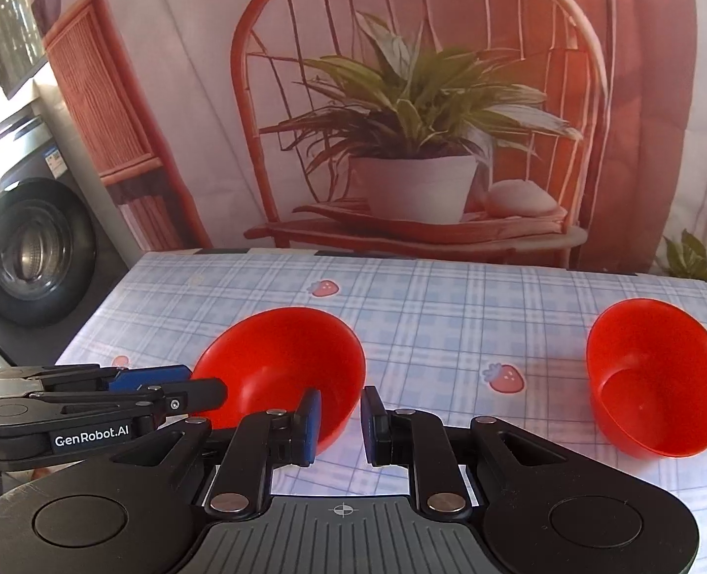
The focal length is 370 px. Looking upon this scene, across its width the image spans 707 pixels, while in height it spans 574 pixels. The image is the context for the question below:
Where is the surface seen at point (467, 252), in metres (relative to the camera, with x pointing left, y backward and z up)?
(-0.145, -0.453, 0.045)

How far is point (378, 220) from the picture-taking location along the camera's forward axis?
46.0 centimetres

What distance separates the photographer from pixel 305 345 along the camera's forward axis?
10.11 inches

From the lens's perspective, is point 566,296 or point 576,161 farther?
point 576,161

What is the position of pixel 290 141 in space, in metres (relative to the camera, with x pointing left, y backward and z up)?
(0.074, -0.412, 0.175)

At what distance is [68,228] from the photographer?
38.68 inches

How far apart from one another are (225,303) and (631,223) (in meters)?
0.50

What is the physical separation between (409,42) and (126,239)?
4.285 feet

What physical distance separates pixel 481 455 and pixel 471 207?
0.38 m

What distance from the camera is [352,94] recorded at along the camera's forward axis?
1.162ft

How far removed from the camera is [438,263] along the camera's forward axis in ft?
1.18

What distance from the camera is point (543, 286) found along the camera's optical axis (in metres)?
0.30

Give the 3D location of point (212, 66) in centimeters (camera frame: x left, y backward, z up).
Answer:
(16.2, -35.5, 26.3)

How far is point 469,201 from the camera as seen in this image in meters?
0.41

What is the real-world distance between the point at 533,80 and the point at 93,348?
0.57m

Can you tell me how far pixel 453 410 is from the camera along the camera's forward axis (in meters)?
0.23

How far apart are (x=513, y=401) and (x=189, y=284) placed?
0.37 m

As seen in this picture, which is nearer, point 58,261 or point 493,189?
point 493,189

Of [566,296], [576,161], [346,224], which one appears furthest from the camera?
[346,224]

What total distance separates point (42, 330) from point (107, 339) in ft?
3.07

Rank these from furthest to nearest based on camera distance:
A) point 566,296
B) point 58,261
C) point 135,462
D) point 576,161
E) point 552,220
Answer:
point 58,261, point 552,220, point 576,161, point 566,296, point 135,462

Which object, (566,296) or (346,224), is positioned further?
(346,224)

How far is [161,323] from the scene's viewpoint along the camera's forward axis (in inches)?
14.29
